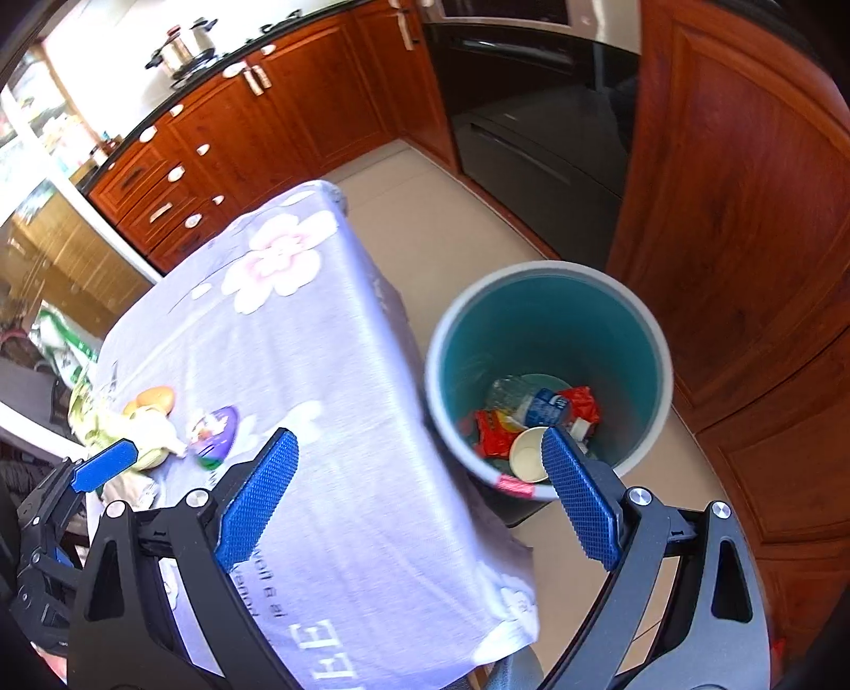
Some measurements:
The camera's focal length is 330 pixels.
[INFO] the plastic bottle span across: 59 mm
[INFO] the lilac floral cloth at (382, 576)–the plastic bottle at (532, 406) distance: 314 mm
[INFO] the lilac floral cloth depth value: 175 mm
